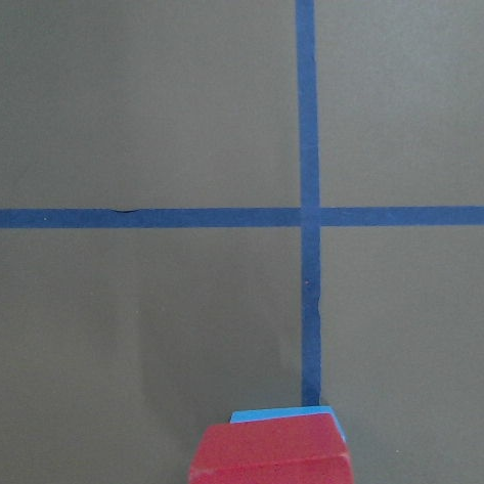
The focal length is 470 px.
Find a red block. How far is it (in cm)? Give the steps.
Pixel: (298, 452)
Edge pixels: (196, 452), (348, 452)
Size in pixels = 348 − 196 = 152 px
Actual size ≈ 5.2 cm
Distance = focal length × actual size / size in pixels = 470 × 5.2 / 152 = 16.1 cm
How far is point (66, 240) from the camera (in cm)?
24.3
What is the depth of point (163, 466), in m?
0.24
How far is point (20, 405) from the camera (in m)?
0.24
